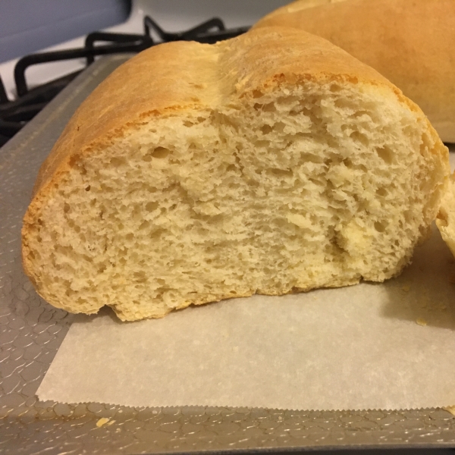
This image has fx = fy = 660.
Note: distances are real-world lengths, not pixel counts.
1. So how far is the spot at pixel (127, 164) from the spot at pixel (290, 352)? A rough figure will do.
3 inches
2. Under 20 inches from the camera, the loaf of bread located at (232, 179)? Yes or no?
Yes
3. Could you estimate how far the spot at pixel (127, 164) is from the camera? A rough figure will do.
8 inches
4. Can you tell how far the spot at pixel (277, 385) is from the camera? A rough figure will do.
8 inches
